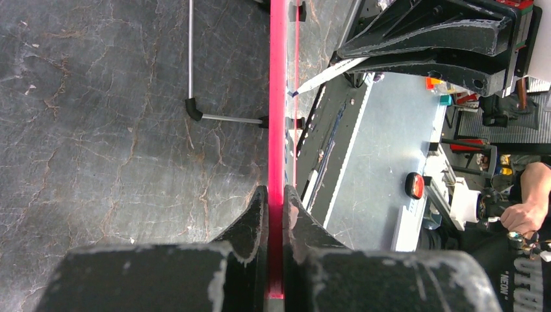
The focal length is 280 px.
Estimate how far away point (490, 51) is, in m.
0.180
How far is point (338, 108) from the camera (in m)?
0.500
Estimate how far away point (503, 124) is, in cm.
328.5
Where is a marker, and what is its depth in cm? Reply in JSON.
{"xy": [347, 64], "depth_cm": 25.2}
